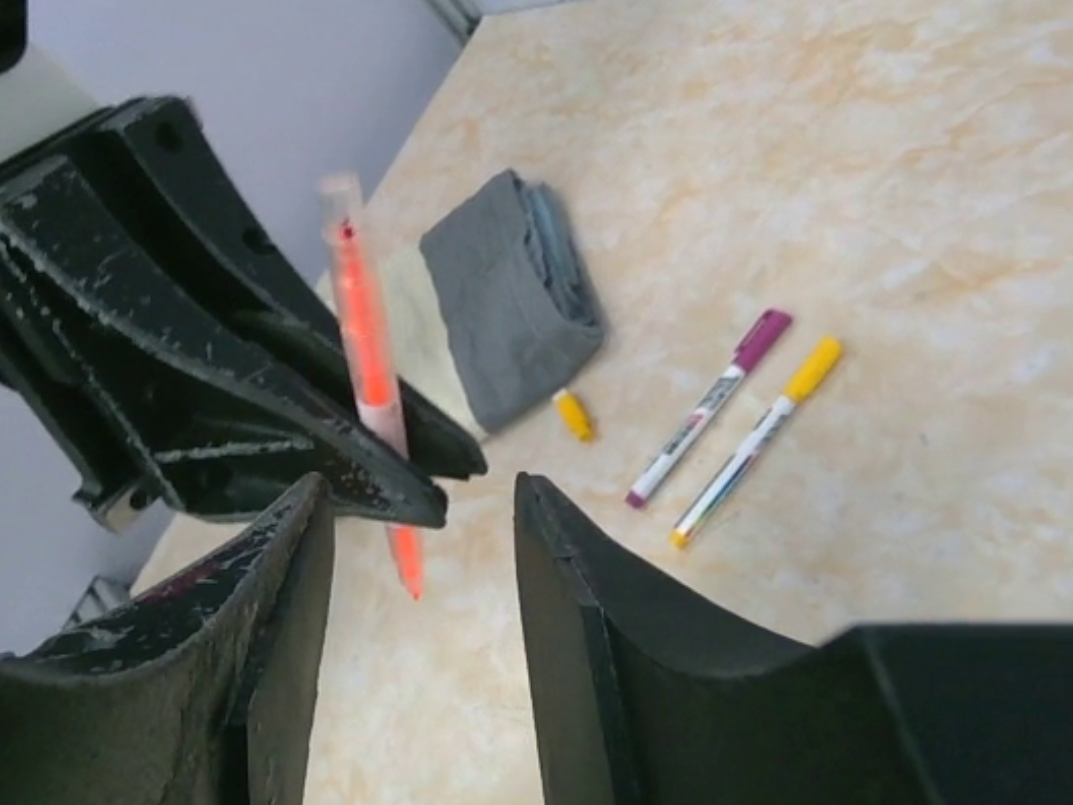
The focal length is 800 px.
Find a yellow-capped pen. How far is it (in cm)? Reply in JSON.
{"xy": [815, 368], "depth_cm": 42.2}
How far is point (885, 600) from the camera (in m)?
0.358
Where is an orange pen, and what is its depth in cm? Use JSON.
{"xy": [358, 301], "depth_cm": 16.5}
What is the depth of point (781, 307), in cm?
46.3
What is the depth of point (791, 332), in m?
0.452
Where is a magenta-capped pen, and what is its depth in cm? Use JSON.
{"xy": [775, 322], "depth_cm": 45.0}
